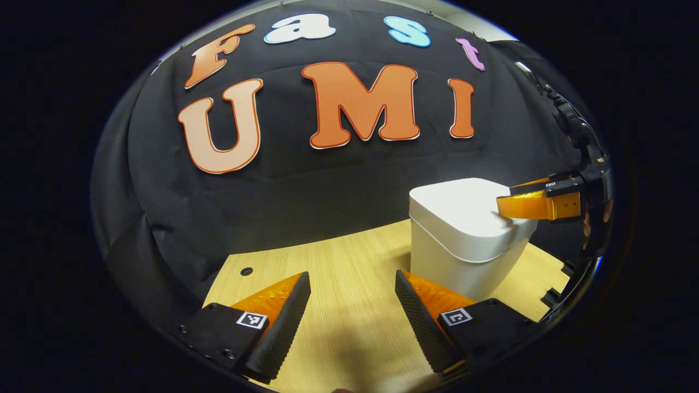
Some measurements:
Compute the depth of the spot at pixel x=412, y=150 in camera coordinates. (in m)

approx. 0.559 m

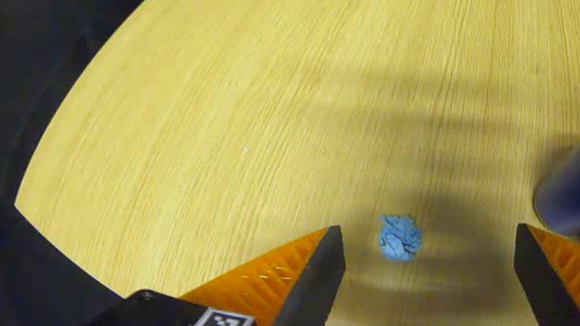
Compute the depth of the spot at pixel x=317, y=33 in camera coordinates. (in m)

approx. 0.301 m

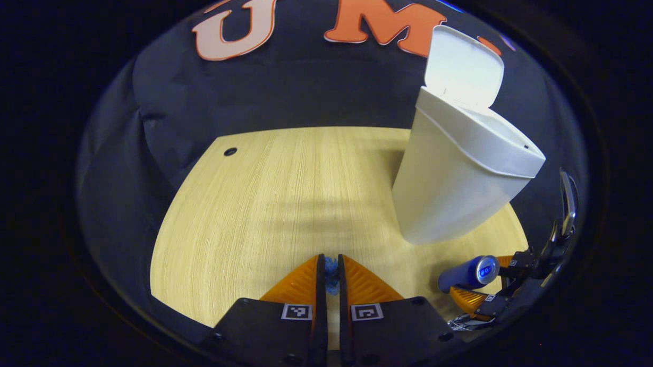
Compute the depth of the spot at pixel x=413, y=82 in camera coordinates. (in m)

approx. 0.388 m

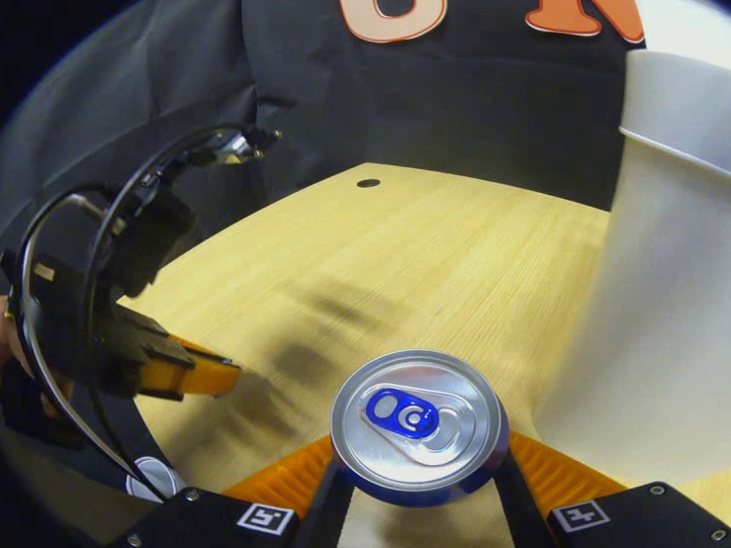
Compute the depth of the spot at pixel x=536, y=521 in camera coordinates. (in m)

approx. 0.053 m

